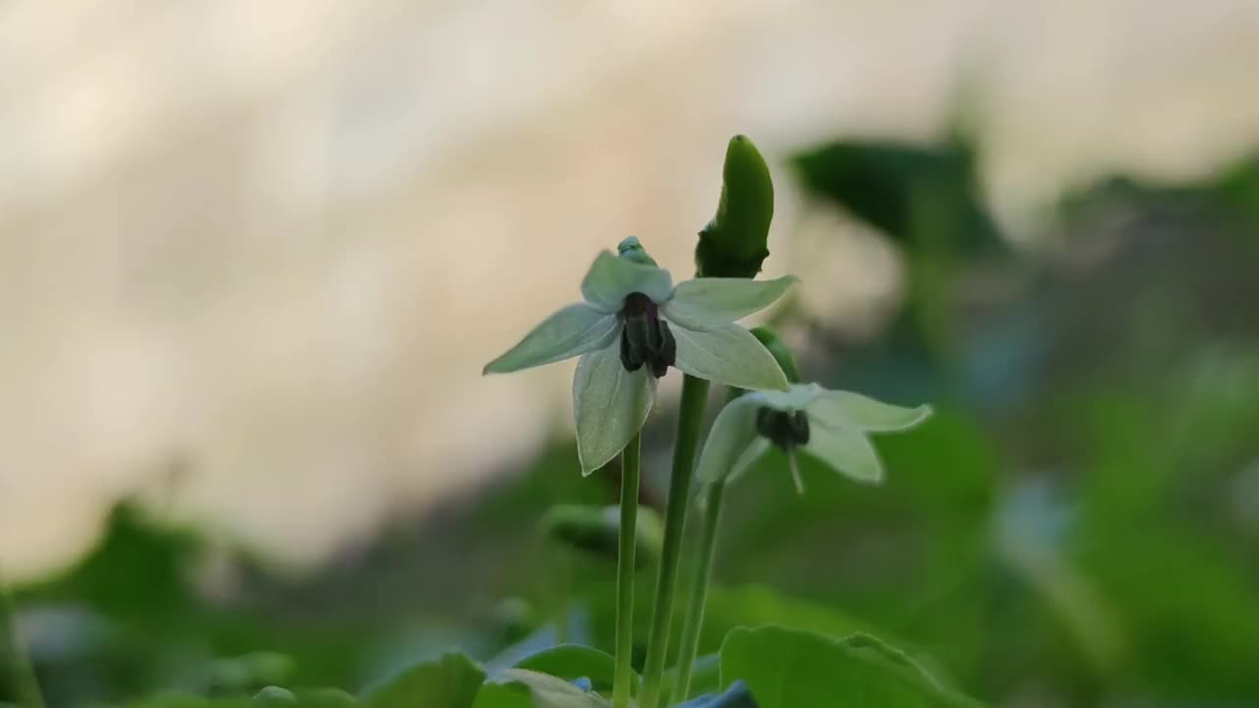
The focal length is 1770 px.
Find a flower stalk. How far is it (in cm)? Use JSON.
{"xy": [699, 591], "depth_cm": 13.4}
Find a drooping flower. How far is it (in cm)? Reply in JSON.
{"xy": [646, 341], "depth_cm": 12.9}
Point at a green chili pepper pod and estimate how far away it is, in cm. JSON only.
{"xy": [738, 215], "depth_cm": 12.3}
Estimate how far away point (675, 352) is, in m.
0.128
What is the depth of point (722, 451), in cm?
13.6
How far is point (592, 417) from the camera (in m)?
0.131
